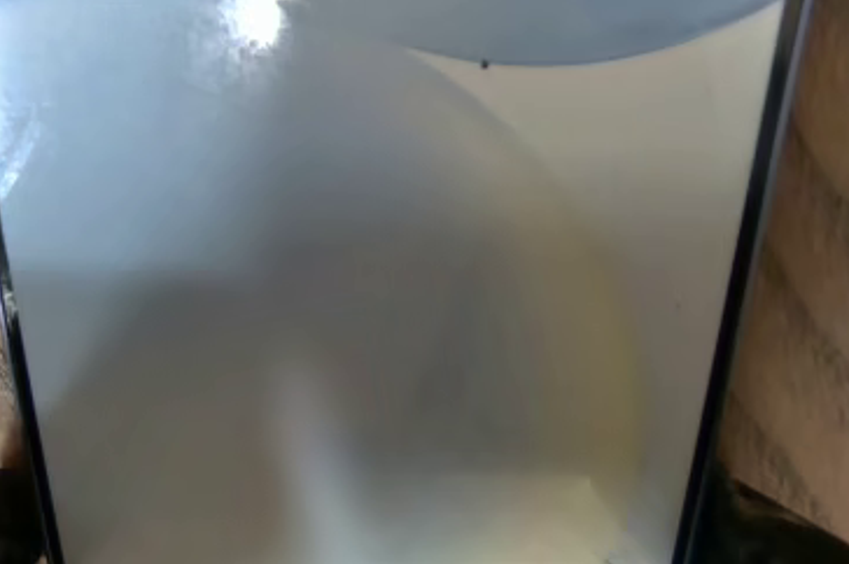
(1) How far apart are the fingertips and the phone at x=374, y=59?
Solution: 5.7 centimetres.
